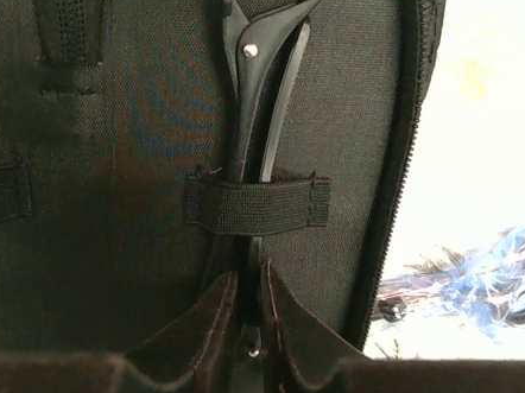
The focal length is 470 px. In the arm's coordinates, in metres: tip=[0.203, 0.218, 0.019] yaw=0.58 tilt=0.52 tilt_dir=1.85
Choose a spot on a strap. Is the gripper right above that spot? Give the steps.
Strap: pixel (228, 208)
Spot straight below the gripper: (246, 278)
Offset right in the picture ~ -0.007 m
Offset up in the picture ~ 0.028 m
Picture right, in the arm's axes = (cos(yaw), sin(yaw)) = (cos(0.58), sin(0.58)) = (0.836, 0.548)
Picture up, in the arm's axes = (-sin(yaw), cos(yaw)) = (-0.548, 0.836)
Move = offset right * picture right + offset up * picture up = -0.007 * (0.836, 0.548) + 0.028 * (-0.548, 0.836) = (-0.021, 0.020) m
New position = tip + move = (0.203, 0.218) + (-0.021, 0.020) = (0.182, 0.238) m
Length of the move = sqrt((-0.021)**2 + 0.020**2) = 0.029 m
Lined up (within 0.02 m)? 0.029 >= 0.02, so no
